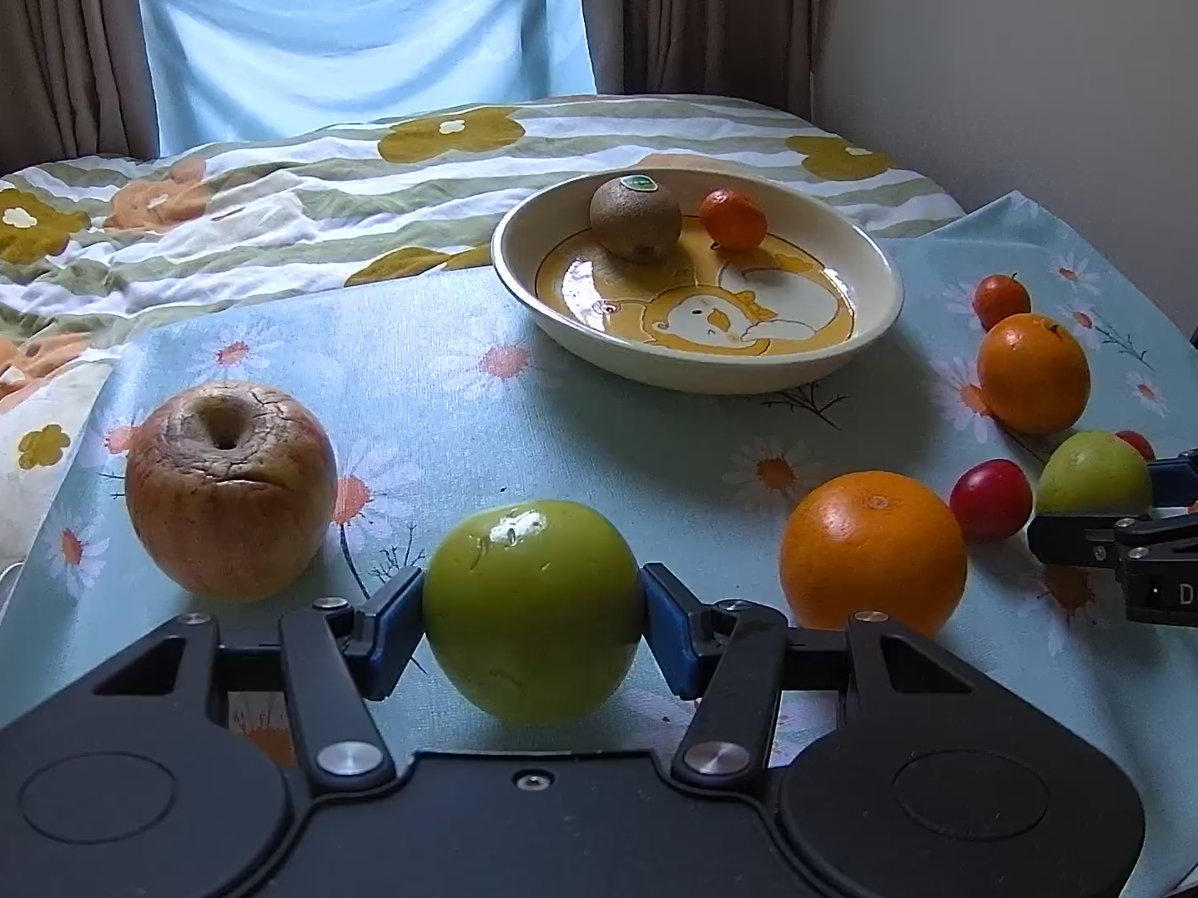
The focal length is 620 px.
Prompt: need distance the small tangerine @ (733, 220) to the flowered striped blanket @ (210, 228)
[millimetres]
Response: Best guess: 857 millimeters.

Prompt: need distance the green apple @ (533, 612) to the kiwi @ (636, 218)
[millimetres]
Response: Best guess: 238 millimeters.

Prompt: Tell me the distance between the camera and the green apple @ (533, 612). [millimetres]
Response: That's 119 millimeters.

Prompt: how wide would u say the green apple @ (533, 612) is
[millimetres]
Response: Around 47 millimeters across.

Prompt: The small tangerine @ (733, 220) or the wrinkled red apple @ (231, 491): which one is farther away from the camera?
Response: The small tangerine is more distant.

